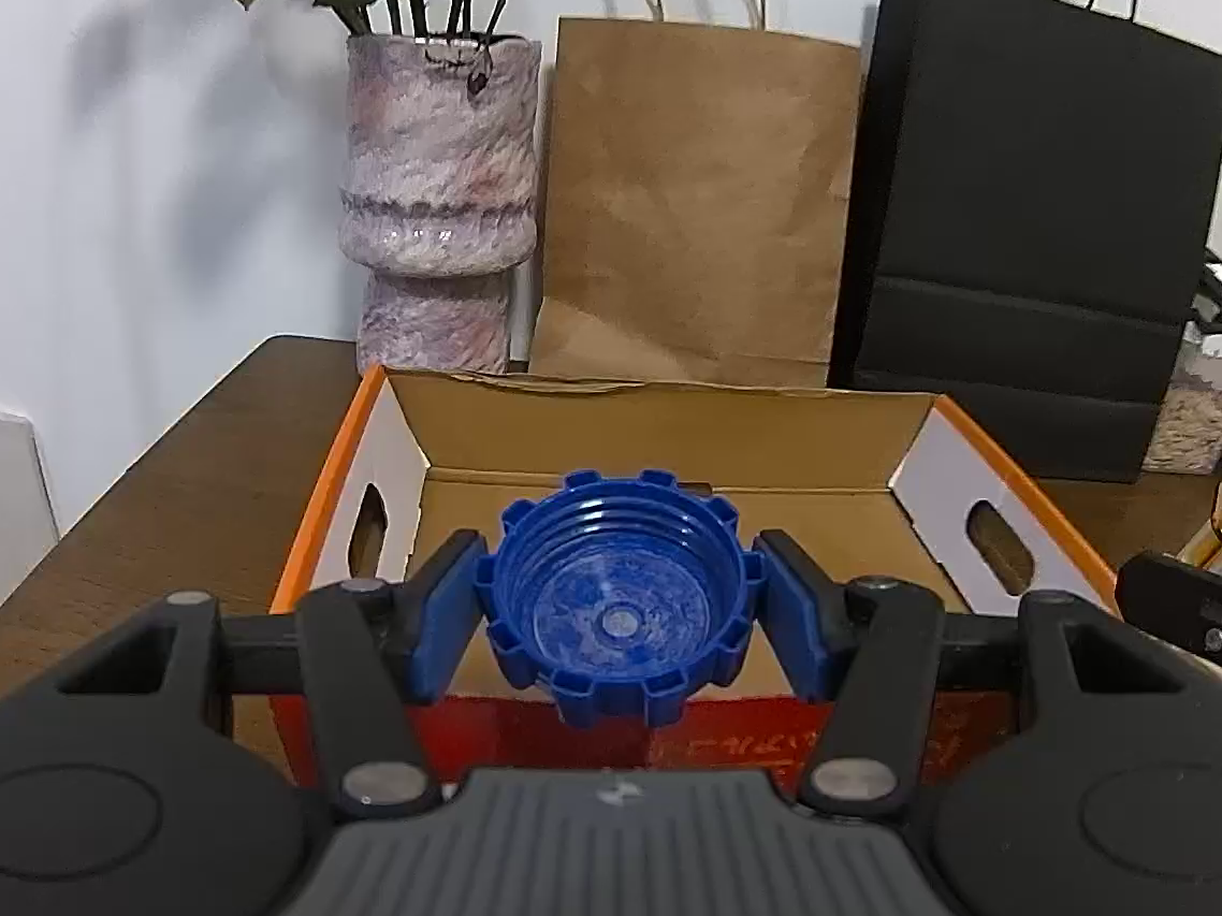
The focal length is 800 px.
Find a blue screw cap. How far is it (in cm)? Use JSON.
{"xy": [616, 608], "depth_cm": 14.3}
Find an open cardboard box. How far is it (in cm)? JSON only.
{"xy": [971, 484], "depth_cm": 40.3}
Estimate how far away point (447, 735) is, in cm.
22.2
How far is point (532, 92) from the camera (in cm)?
48.7
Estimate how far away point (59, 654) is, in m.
0.269
